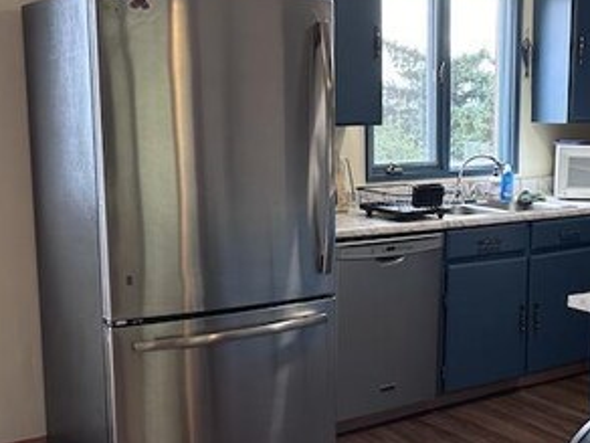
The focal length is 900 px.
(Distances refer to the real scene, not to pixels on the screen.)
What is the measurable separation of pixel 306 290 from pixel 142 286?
60cm

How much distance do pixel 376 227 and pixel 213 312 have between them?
92 cm

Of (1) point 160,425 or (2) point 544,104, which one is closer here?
(1) point 160,425

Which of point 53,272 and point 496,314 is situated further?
point 496,314

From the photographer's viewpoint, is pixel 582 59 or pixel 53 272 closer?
pixel 53 272

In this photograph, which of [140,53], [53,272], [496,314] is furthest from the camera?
[496,314]

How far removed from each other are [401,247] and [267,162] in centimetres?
89

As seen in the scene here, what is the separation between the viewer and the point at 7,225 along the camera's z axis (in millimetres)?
3624

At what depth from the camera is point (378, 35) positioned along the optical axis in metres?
4.03

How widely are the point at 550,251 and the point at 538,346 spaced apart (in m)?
0.47

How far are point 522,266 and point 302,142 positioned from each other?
1.49 metres

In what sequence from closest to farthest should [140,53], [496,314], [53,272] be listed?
[140,53], [53,272], [496,314]

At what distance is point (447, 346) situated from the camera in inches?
156

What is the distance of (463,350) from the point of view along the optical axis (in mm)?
4022

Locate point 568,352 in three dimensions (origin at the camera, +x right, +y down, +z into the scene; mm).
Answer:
(1373, 660, 4375)

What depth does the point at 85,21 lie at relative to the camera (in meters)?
2.94

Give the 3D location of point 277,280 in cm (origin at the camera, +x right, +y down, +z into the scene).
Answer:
(-6, 21, 322)

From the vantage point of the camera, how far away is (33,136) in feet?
11.7

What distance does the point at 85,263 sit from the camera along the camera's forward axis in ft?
10.3

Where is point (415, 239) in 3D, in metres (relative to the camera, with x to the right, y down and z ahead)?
(0.51, 0.08, 3.82)

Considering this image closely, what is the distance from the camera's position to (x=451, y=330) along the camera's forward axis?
3967 millimetres

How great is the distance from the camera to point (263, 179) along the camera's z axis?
10.3ft

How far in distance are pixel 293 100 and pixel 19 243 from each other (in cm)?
125
